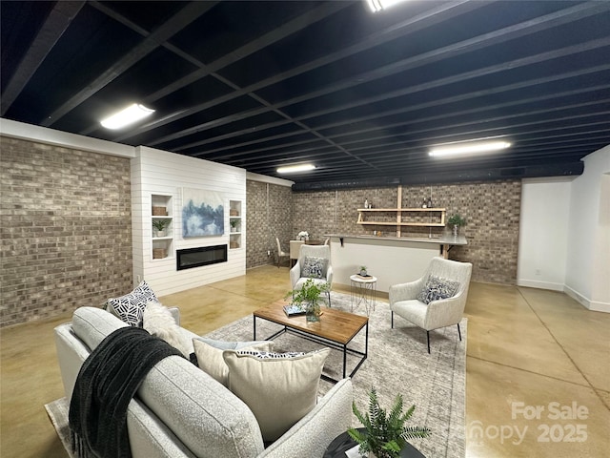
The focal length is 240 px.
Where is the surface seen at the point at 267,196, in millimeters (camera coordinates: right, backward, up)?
(-1156, -7418, 1010)

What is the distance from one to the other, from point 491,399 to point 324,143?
3635 mm

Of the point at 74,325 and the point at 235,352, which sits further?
the point at 74,325

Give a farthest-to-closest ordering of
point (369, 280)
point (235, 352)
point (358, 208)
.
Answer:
point (358, 208), point (369, 280), point (235, 352)

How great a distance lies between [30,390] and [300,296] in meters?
2.47

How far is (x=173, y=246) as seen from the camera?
466 cm

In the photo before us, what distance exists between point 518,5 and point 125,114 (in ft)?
12.0

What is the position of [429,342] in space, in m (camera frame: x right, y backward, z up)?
(1.46, -2.83, -1.32)

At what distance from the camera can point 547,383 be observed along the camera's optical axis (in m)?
2.24

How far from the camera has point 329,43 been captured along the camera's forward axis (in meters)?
1.72

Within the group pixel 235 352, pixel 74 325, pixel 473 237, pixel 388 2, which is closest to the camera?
pixel 235 352

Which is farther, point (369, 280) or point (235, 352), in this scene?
point (369, 280)

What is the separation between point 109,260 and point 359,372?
435cm

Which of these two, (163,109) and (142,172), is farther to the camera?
(142,172)

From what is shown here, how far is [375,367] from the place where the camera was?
243 cm

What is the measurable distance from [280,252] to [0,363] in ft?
16.9

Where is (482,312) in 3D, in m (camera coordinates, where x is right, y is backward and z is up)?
(2.87, -3.90, -1.35)

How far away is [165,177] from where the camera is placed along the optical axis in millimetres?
4523

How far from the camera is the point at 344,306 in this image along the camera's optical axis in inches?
160

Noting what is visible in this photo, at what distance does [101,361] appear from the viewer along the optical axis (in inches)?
46.6

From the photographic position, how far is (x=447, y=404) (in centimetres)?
196

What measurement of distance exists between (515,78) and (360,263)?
3506 mm

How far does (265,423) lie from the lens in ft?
3.43
